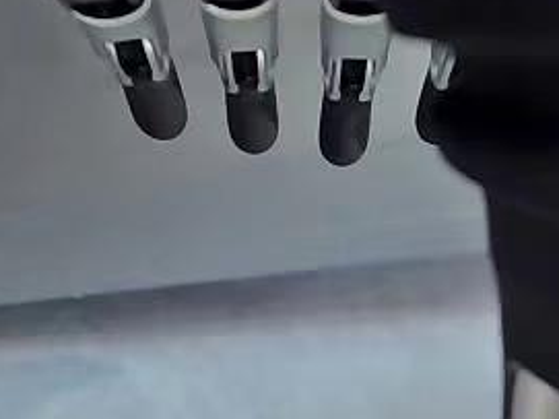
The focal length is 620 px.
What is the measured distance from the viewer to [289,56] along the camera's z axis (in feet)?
0.60

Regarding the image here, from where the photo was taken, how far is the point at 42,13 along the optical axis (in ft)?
0.56

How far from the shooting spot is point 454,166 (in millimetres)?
78

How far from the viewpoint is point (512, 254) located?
8.6 cm

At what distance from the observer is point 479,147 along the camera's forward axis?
7.2cm

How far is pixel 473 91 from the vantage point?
6.8cm

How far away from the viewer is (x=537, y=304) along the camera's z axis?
8.7cm

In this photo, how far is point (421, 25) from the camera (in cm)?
6.4
